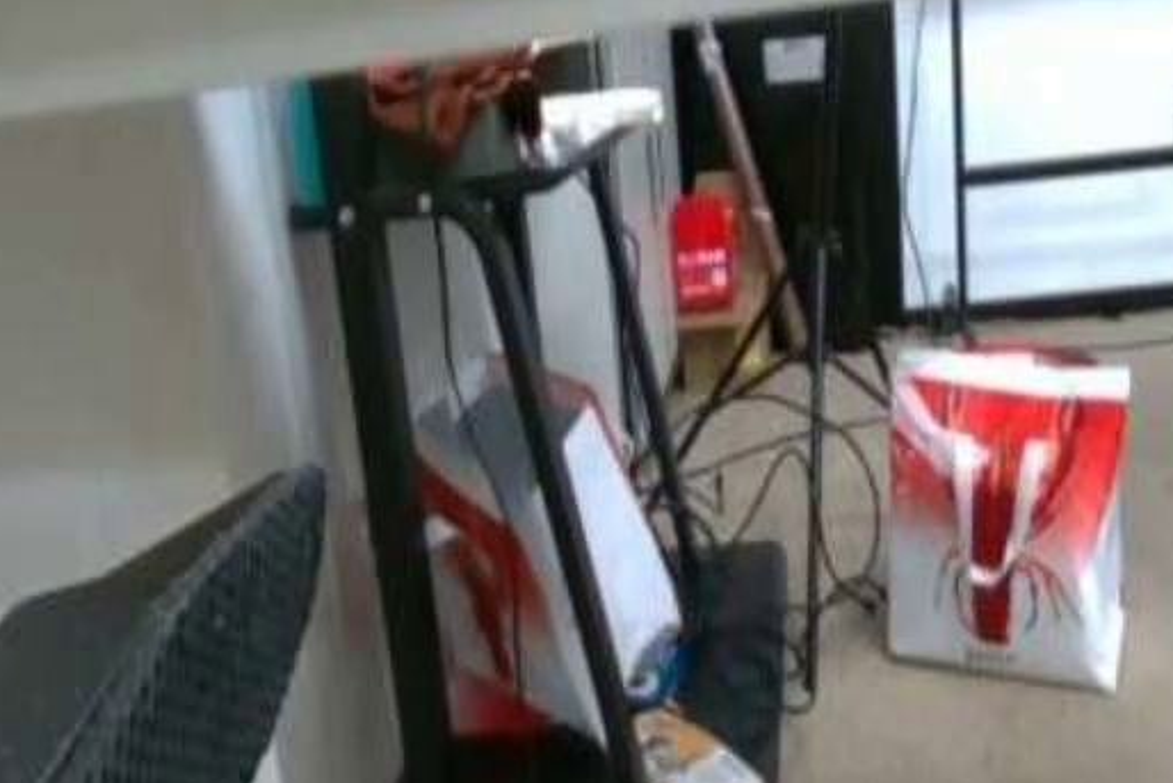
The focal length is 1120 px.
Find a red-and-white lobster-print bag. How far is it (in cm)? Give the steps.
Location: (1009, 441)
Edge pixels: (891, 517), (1119, 521)
Apparent size = sqrt((1119 - 891)^2 + (521 - 517)^2) = 228 px
Physical size: about 27.5 cm
Depth = focal length * physical size / apparent size = 1120 * 27.5 / 228 = 135.1 cm
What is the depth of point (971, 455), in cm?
136.6
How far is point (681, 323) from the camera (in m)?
2.456
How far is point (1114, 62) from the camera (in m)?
2.762
